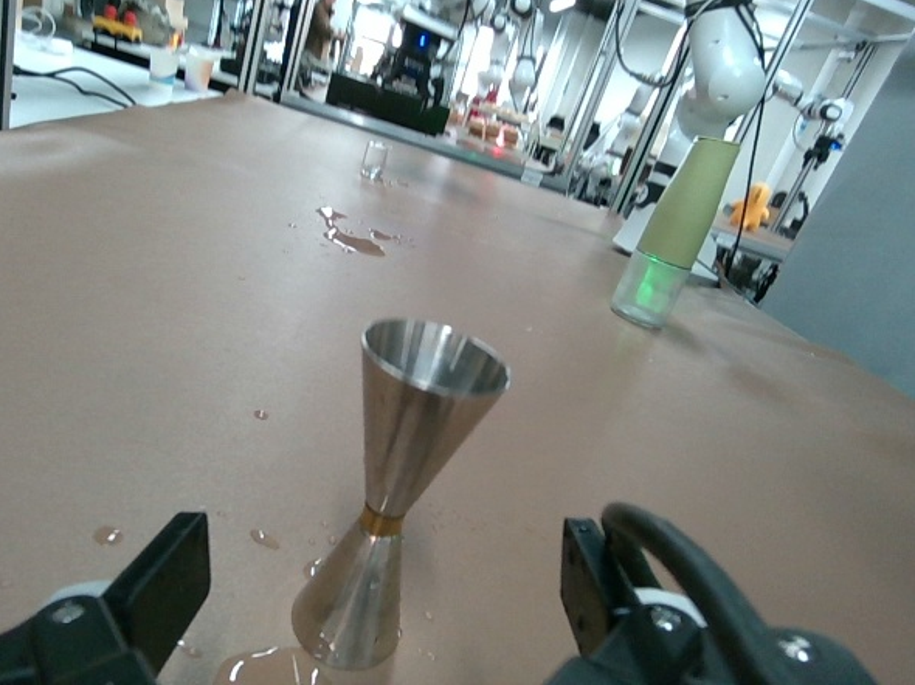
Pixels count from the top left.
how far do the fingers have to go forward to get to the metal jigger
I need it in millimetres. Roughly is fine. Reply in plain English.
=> The forward distance from the fingertips along the approach axis to the metal jigger is 24 mm.
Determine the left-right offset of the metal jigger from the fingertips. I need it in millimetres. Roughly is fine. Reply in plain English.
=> The horizontal offset in the image from the tool tip to the metal jigger is 4 mm to the right.
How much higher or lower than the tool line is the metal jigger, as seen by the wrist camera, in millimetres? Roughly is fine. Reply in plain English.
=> The gripper-frame vertical offset from the gripper line to the metal jigger comes out to 6 mm up.
